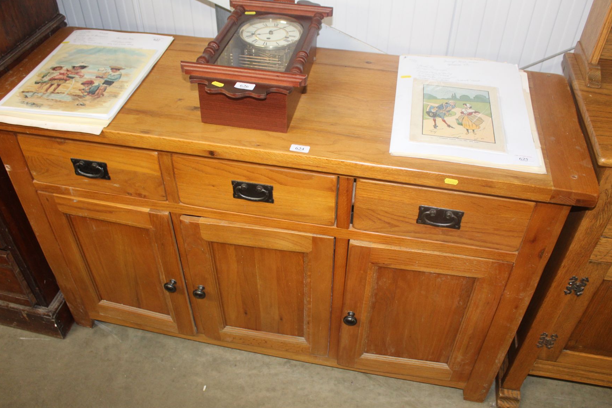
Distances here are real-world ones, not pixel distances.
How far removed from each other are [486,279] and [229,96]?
74cm

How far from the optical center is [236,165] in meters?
1.15

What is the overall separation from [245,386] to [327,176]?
0.84m

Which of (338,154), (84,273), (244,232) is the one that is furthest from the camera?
(84,273)

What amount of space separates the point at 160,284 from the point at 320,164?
72 centimetres

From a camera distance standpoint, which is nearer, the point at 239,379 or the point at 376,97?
the point at 376,97

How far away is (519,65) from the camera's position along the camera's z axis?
4.79 ft

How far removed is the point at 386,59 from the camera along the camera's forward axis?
140cm

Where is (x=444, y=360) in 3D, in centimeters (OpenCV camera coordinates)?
(40, 46, 148)

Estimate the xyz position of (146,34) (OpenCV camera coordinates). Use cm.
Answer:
(-46, -49, 147)

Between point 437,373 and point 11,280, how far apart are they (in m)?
1.35

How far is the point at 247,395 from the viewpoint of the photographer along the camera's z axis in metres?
1.58

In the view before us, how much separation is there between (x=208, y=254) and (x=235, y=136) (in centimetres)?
39

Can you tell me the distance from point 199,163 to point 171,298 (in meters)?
0.54

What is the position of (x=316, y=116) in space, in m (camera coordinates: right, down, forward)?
(0.02, -0.21, 1.19)

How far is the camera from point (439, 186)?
1059 millimetres

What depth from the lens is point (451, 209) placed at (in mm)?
1112

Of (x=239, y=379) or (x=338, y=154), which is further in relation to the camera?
(x=239, y=379)

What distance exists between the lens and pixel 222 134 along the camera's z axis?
113 cm

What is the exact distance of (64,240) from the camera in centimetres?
146

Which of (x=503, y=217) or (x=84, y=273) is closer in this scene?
(x=503, y=217)

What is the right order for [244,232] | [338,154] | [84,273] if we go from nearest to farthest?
[338,154] < [244,232] < [84,273]

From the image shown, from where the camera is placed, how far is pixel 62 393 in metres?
1.57
